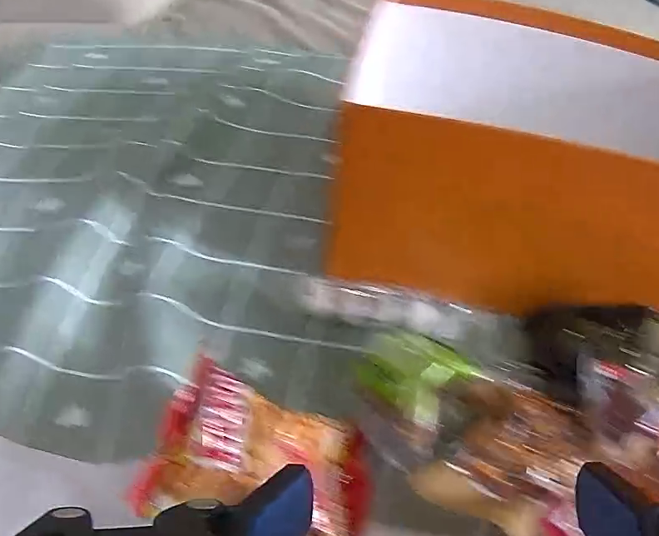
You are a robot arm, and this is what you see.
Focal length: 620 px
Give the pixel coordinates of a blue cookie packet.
No blue cookie packet visible

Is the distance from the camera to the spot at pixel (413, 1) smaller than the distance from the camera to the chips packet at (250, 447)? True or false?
False

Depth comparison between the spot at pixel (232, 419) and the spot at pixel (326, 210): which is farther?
The spot at pixel (326, 210)

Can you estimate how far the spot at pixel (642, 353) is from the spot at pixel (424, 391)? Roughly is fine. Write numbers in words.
Five inches

